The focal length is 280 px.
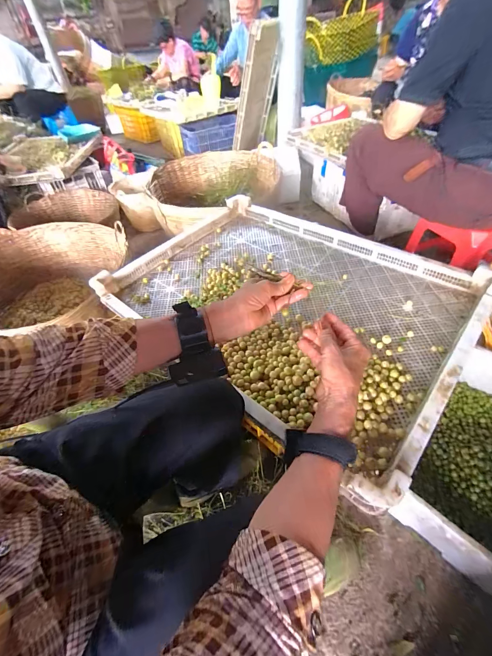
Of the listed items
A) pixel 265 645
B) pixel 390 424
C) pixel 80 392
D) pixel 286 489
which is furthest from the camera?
pixel 390 424

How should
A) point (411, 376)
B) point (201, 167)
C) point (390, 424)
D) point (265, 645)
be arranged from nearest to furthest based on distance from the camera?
point (265, 645) → point (390, 424) → point (411, 376) → point (201, 167)

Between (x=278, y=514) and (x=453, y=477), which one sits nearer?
(x=278, y=514)

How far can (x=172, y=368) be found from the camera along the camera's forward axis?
35.7cm

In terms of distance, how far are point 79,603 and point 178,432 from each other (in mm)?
202

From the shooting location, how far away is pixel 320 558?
0.227 m

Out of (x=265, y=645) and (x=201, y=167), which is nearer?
(x=265, y=645)

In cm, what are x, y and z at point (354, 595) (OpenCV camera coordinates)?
(24.0, 59.2, 60.4)

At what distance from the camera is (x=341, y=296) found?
0.737 m

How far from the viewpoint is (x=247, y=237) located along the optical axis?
956mm

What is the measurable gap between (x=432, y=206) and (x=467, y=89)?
1.013 feet

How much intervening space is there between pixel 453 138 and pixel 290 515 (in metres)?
1.156

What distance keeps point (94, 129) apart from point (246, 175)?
1.397 meters

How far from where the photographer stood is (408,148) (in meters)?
0.990

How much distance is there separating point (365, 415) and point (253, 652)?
36.9 cm

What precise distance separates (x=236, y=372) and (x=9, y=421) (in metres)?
0.372

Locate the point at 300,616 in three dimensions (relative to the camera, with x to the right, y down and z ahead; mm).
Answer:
(40, 212, 201)

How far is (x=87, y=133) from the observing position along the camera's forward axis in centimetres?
210.1

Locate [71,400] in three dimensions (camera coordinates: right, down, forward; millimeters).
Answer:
(-196, 82, 316)

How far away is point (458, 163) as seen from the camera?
903 millimetres

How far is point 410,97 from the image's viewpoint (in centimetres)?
94.4

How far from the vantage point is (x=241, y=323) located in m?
0.389

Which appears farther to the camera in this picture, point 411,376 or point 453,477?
point 453,477
